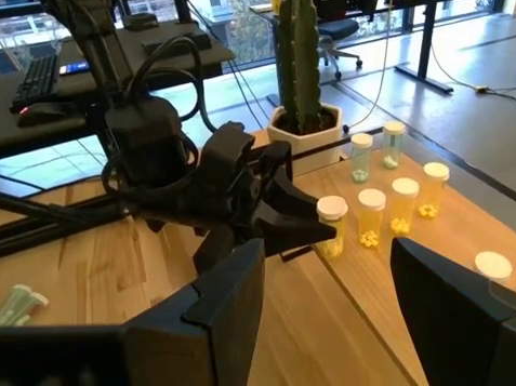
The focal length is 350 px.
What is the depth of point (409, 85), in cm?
310.1
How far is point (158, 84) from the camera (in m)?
0.929
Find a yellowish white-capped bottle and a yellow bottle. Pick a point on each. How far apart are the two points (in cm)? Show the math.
Yellowish white-capped bottle: at (436, 171), depth ≈ 37.2 cm
Yellow bottle: at (332, 208), depth ≈ 34.4 cm
Gap in the image plane ≈ 11.9 cm
Depth gap = 37.2 - 34.4 = 2.8 cm
Total distance = √(gap in the image plane² + depth gap²) = √(11.9² + 2.8²) = 12.2 cm
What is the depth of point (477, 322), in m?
0.064
